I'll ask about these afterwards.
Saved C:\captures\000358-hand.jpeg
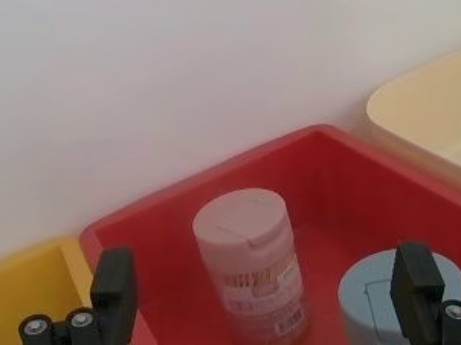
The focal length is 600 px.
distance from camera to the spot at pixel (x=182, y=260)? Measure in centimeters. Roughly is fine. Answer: 39 centimetres
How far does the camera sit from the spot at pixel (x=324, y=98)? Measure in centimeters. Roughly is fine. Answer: 42 centimetres
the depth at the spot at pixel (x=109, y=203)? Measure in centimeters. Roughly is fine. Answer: 39 centimetres
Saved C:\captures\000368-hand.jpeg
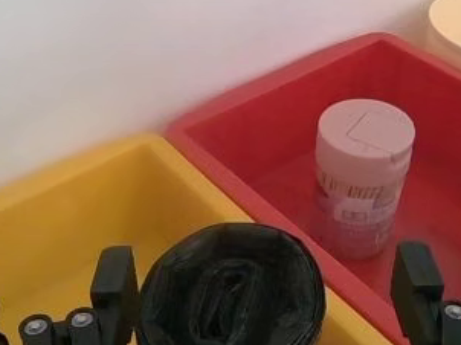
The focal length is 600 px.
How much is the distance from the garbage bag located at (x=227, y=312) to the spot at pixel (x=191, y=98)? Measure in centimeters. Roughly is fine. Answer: 24 centimetres
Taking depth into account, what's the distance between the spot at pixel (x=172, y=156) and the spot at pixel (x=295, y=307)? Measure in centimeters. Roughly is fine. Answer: 19 centimetres
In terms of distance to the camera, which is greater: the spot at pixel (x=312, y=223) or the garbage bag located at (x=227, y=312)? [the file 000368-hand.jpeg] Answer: The spot at pixel (x=312, y=223)
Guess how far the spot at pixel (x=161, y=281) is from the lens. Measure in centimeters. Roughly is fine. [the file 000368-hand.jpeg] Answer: 14 centimetres
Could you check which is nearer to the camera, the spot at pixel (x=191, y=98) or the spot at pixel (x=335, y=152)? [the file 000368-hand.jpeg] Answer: The spot at pixel (x=335, y=152)
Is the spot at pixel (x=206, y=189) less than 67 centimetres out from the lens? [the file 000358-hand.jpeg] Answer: Yes
